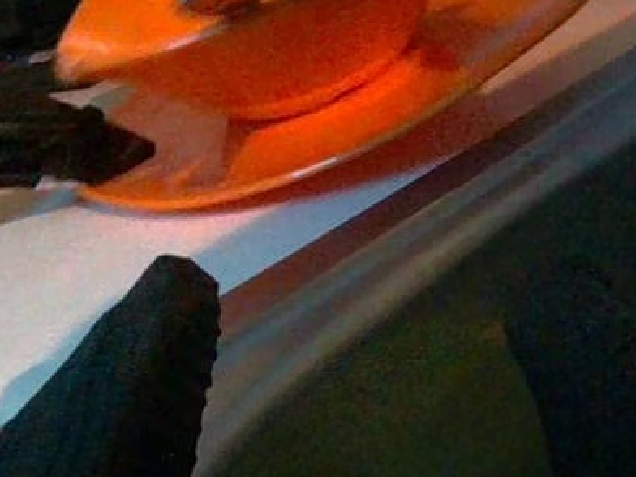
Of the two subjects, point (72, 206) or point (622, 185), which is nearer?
point (622, 185)

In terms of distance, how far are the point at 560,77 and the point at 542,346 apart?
190 millimetres

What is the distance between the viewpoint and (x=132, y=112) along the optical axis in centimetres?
31.3

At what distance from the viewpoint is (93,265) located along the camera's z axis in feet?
0.714

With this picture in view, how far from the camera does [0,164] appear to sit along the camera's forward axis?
246 millimetres

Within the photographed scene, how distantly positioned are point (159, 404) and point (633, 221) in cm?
19.0

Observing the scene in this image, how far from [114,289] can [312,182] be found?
0.074 meters

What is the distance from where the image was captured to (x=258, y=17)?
0.610ft

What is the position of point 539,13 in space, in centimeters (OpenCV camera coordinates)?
(7.5, -7.6, 21.5)

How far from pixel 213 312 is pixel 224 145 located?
156mm

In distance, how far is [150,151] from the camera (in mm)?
265

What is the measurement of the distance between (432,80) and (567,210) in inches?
2.40

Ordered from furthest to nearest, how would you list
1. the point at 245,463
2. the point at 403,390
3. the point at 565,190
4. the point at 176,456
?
the point at 565,190, the point at 403,390, the point at 245,463, the point at 176,456

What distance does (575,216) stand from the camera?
204mm

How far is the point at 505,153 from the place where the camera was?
214mm

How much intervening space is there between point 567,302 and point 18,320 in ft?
0.556

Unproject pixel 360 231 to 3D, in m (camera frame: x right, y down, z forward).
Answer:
(0.013, -0.002, 0.194)

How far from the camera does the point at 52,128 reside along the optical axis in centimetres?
24.8

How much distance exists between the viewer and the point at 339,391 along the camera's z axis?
16.4cm

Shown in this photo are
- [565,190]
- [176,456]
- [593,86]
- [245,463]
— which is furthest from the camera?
[593,86]

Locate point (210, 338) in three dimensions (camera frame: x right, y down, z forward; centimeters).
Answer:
(-1.6, 1.5, 9.9)

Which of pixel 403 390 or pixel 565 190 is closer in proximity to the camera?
pixel 403 390

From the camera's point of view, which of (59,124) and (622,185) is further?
(59,124)
